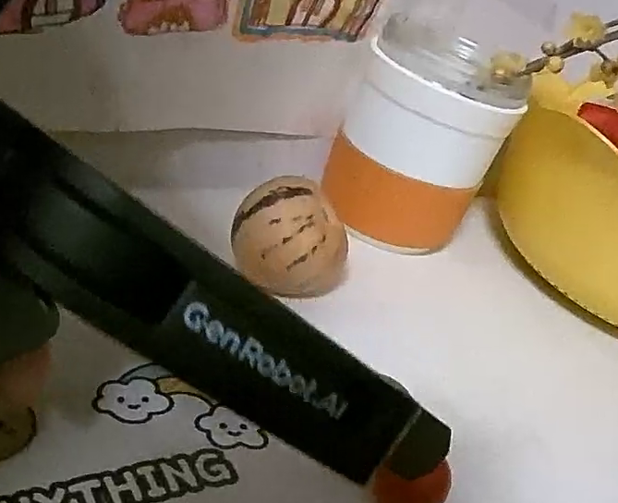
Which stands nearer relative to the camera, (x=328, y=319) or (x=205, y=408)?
(x=205, y=408)

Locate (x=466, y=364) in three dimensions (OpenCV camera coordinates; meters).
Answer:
(0.068, 0.048, 0.291)

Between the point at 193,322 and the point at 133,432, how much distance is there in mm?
111

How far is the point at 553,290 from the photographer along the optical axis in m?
0.381

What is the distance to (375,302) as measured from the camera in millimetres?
310

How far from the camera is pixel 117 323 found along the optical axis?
0.109m

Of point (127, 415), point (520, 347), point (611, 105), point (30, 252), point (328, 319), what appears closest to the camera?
point (30, 252)

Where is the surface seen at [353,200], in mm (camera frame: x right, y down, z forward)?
(22, -26, 348)

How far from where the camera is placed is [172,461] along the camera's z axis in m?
0.201

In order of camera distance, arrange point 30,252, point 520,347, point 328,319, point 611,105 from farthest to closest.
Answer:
point 611,105 > point 520,347 > point 328,319 > point 30,252

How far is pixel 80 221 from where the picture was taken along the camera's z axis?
0.107 m

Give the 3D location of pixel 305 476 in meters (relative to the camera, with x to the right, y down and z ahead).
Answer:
(-0.002, 0.071, 0.213)

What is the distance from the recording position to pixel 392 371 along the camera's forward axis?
27.2 centimetres

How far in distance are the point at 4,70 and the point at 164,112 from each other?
79 mm

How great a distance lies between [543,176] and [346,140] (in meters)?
0.102

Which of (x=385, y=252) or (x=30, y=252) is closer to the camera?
(x=30, y=252)

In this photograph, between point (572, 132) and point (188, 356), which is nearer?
point (188, 356)

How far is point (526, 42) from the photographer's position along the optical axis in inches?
16.01

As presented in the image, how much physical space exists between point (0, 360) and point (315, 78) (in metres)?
0.247

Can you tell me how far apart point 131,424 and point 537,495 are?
14.8 centimetres

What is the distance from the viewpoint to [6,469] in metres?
0.180

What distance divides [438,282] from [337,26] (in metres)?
0.140

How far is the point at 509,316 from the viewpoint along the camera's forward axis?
1.113 ft
